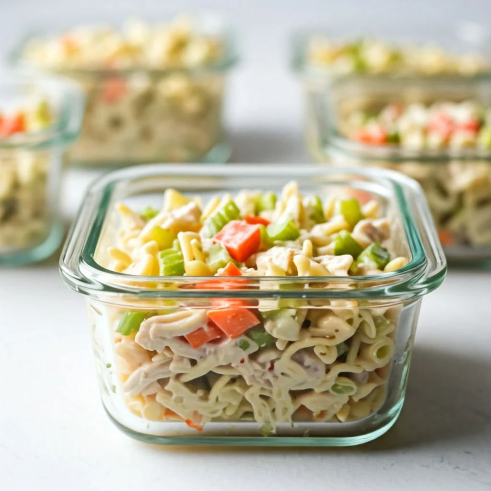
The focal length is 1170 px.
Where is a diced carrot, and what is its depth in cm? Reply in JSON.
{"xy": [233, 320], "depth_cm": 42.0}
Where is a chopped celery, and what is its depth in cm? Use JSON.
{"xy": [220, 219], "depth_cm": 47.7}
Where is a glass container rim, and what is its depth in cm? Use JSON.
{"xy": [253, 287], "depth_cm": 42.0}
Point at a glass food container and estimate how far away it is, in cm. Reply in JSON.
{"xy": [239, 365], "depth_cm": 42.8}
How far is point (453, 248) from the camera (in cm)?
60.4
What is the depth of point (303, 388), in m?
0.436
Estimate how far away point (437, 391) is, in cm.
50.2
